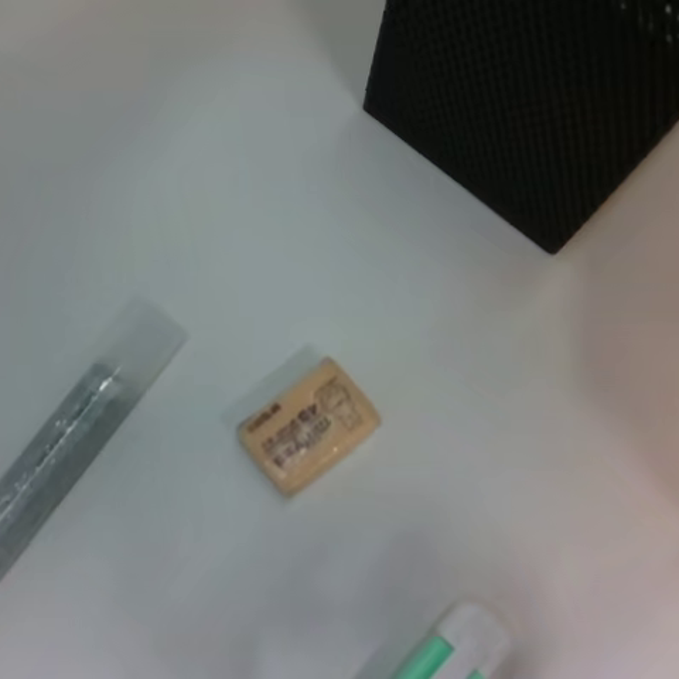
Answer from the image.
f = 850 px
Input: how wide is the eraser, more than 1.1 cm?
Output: Yep
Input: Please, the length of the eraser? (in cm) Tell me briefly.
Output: I'd put the eraser at 3.2 cm.
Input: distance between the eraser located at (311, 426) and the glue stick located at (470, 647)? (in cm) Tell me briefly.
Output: Looks like 6.5 cm.
